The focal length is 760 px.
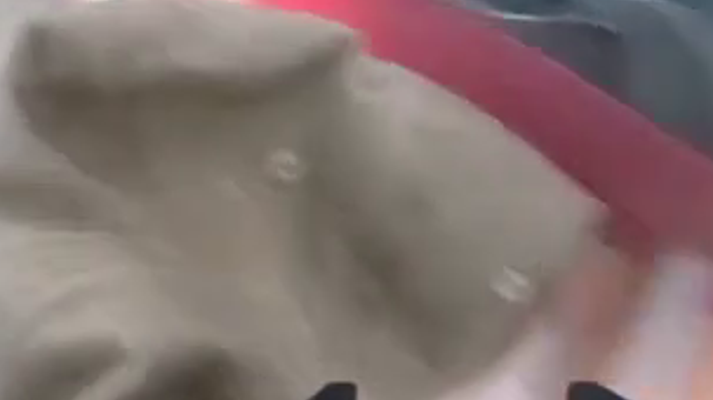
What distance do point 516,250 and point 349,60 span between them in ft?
0.20

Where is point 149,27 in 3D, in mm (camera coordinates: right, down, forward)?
(-42, -34, 161)

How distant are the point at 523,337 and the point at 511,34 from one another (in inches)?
3.66

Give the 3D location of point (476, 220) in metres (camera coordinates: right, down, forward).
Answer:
(0.030, 0.005, 0.188)

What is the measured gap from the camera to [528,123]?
0.775 ft

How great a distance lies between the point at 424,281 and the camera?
0.632 feet

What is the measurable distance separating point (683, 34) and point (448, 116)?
0.199 ft

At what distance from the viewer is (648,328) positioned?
0.24 m

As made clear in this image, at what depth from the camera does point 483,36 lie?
0.766 feet

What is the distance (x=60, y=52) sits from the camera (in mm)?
150

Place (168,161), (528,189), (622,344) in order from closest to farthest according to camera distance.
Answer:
(168,161), (528,189), (622,344)

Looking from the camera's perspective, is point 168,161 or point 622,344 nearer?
point 168,161

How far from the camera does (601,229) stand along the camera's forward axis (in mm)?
257

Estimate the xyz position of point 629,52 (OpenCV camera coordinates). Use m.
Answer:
(0.072, -0.038, 0.202)

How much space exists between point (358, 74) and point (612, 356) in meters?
0.12

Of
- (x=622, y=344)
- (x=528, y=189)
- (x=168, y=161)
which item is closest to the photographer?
(x=168, y=161)

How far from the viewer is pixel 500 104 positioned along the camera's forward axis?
0.24 m

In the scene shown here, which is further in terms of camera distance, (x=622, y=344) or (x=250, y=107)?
(x=622, y=344)

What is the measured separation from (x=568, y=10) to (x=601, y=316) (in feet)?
0.31

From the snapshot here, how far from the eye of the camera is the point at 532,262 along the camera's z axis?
0.628 ft

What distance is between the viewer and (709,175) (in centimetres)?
20.3

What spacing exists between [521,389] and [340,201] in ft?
0.30
